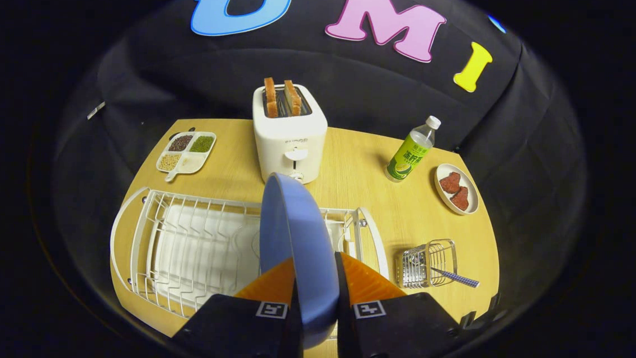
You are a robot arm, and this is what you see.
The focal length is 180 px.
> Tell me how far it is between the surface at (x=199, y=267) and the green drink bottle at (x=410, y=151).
49 cm
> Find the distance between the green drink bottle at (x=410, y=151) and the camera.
36 cm
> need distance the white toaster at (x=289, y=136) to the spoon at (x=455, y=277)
39 cm
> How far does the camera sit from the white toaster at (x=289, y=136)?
26 cm
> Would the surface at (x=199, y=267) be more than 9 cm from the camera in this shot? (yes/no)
yes
